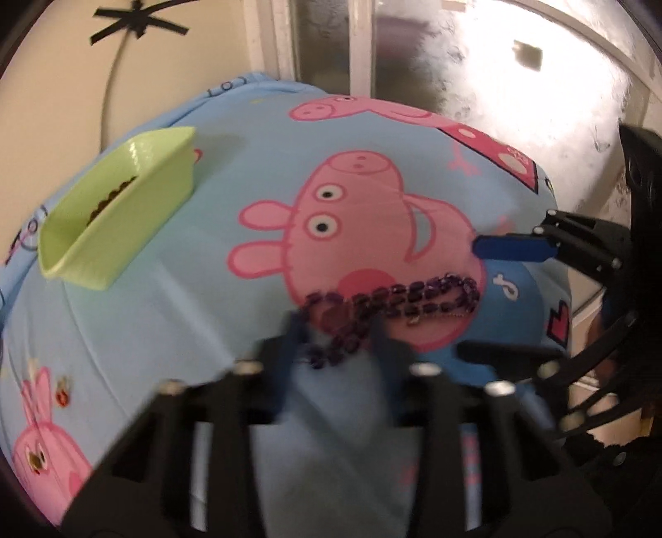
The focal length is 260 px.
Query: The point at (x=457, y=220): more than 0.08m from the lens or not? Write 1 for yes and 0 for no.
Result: 1
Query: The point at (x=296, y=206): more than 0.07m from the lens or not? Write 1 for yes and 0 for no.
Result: 1
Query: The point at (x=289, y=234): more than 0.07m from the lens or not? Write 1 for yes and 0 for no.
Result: 1
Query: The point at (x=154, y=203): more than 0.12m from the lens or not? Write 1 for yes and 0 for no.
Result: 1
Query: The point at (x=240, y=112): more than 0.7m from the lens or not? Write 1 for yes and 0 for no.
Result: 0
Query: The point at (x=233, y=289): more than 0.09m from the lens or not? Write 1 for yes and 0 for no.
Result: 1
